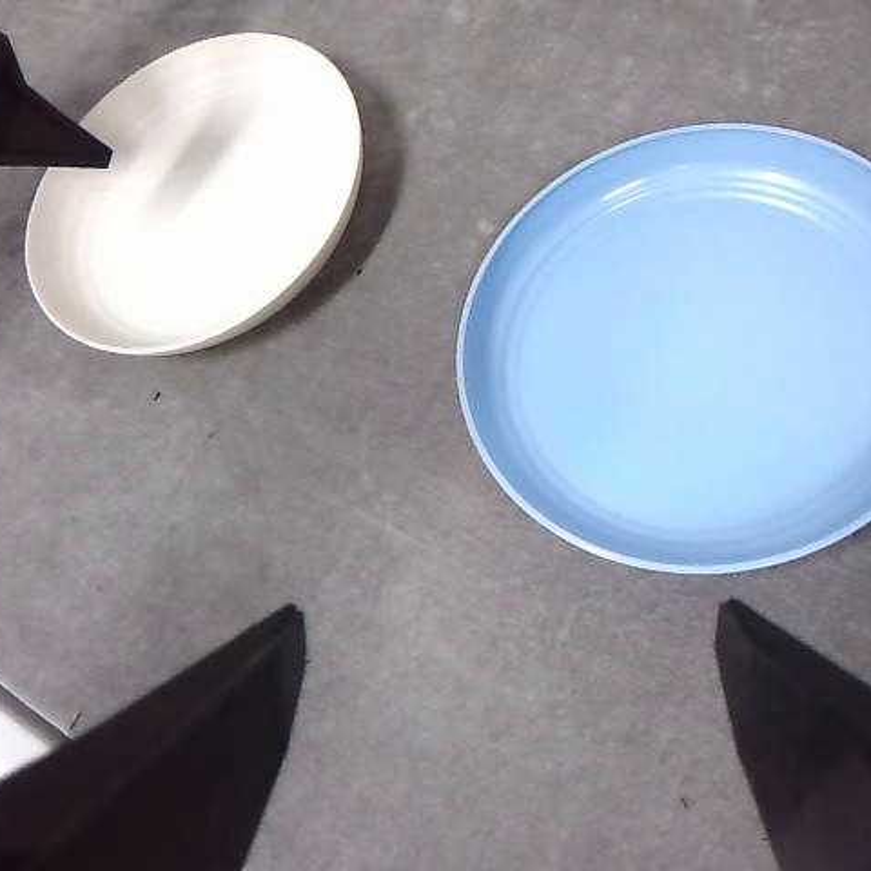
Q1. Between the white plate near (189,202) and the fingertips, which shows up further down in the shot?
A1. the fingertips

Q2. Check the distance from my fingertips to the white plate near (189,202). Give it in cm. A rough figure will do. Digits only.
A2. 41

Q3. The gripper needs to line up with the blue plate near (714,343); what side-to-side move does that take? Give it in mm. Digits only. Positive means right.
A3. 86

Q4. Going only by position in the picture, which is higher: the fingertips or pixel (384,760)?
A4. the fingertips

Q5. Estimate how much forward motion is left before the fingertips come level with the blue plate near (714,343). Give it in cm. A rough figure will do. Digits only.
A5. 23

